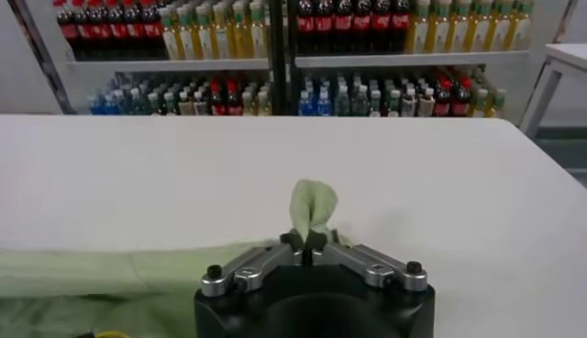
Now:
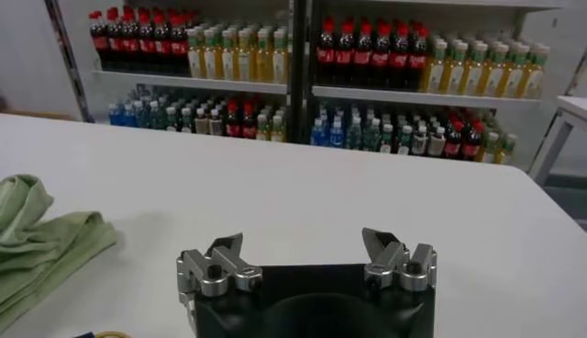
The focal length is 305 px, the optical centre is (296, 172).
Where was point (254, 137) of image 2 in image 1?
[240, 115]
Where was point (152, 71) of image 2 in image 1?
[128, 57]
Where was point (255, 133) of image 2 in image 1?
[241, 112]
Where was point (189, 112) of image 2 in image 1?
[172, 97]
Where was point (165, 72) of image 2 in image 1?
[142, 57]
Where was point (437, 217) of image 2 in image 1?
[424, 175]
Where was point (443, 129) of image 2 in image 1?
[432, 90]
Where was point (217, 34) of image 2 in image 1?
[191, 11]
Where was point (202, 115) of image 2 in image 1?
[185, 98]
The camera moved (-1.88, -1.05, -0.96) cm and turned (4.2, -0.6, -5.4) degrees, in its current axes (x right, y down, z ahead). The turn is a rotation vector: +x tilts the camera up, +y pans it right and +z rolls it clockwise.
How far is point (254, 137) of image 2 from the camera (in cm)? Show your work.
In image 1: (240, 115)
Lens distortion: small
Corrected for the turn = (240, 115) rotated by (-4.2, 0.6, 5.4) degrees = (248, 133)
Parallax in x = 248 - 254 = -6 px, too small to triangulate
Depth: about 140.4 cm
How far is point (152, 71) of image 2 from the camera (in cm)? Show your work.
In image 1: (128, 57)
Lens distortion: small
Corrected for the turn = (128, 57) rotated by (-4.2, 0.6, 5.4) degrees = (147, 68)
Parallax in x = 147 - 152 = -5 px, too small to triangulate
Depth: about 132.5 cm
